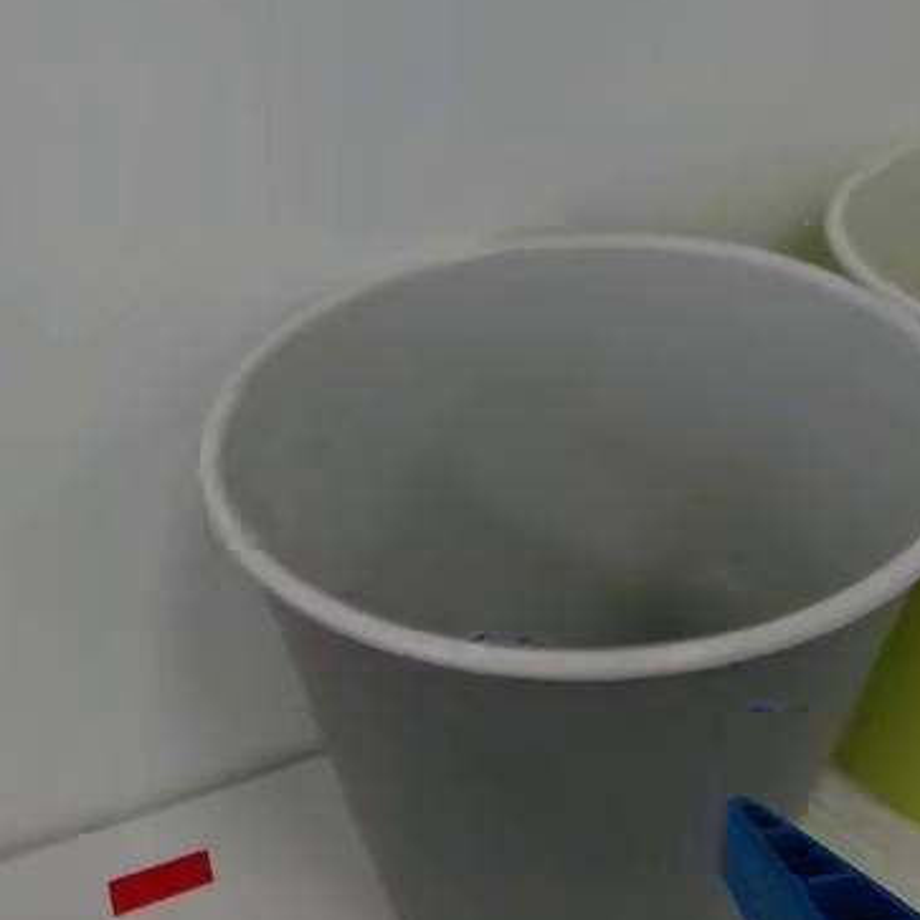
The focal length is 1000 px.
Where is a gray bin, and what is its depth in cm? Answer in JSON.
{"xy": [698, 518], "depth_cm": 38.4}
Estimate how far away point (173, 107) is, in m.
0.300
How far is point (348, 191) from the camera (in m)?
0.332
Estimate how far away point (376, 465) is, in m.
0.377
